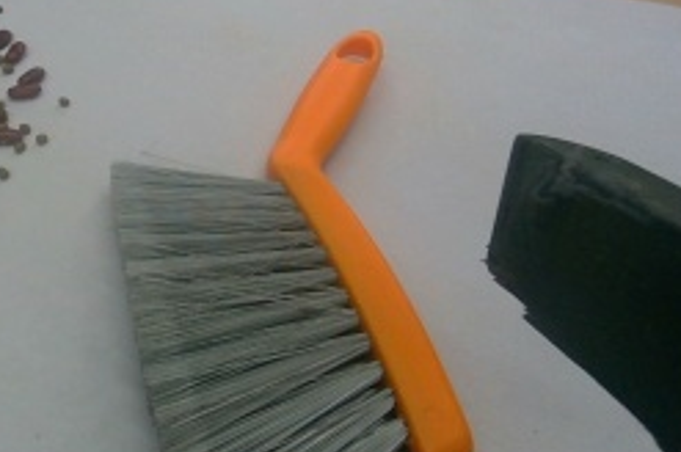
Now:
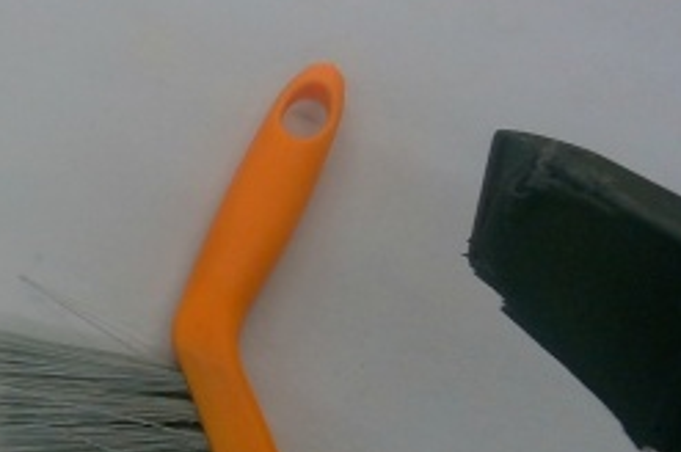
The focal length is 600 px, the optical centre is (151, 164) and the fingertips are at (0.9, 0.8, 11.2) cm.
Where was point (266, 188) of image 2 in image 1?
[332, 86]
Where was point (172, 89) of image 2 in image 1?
[249, 53]
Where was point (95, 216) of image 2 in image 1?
[197, 118]
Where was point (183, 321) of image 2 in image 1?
[278, 156]
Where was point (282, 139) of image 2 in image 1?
[340, 64]
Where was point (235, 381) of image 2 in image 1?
[326, 185]
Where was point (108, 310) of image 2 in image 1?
[215, 165]
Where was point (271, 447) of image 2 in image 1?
[360, 226]
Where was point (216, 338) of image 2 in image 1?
[308, 160]
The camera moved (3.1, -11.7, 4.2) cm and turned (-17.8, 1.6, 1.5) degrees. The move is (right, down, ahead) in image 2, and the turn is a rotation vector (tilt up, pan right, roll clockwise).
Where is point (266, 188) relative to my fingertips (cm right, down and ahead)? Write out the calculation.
Match in image 1: (332, 86)
Lens distortion: small
Without the rotation = (332, 86) rotated by (17.8, -1.6, -1.5) degrees = (325, -122)
Shift in y = -122 - 188 = -310 px
Pixels from centre = -122 - 164 = -286 px
Depth = (focal length * move down - pixels from centre * move ahead) / shift = (600 * (-11.7) - (-286) * 4.2) / (-310) = (-7020 - (-1201.2)) / (-310) = -5818.8 / (-310) = 18.8 cm
Right of the camera = (x - centre x) * depth / focal length = (266 - 151) * 18.8 / 600 = 3.6 cm
Down from the camera = (y - centre y) * depth / focal length = (188 - 164) * 18.8 / 600 = 0.8 cm
From the fingertips = (right, down, depth) - fingertips = (3.6, 0.8, 18.8) - (0.9, 0.8, 11.2) = (2.7, 0.0, 7.6) cm
If I closed now, would that point be between the fingertips? no
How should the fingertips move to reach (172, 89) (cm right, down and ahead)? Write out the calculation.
Match in image 1: (249, 53)
Lens distortion: small
Without the rotation = (249, 53) rotated by (17.8, -1.6, -1.5) degrees = (236, -161)
Shift in y = -161 - 89 = -250 px
Pixels from centre = -161 - 164 = -325 px
Depth = (focal length * move down - pixels from centre * move ahead) / shift = (600 * (-11.7) - (-325) * 4.2) / (-250) = (-7020 - (-1365)) / (-250) = -5655 / (-250) = 22.6 cm
Right of the camera = (x - centre x) * depth / focal length = (172 - 151) * 22.6 / 600 = 0.8 cm
Down from the camera = (y - centre y) * depth / focal length = (89 - 164) * 22.6 / 600 = -2.8 cm
From the fingertips = (right, down, depth) - fingertips = (0.8, -2.8, 22.6) - (0.9, 0.8, 11.2) = (-0.1, -3.6, 11.4) cm
If I closed now, would that point be between the fingertips? no
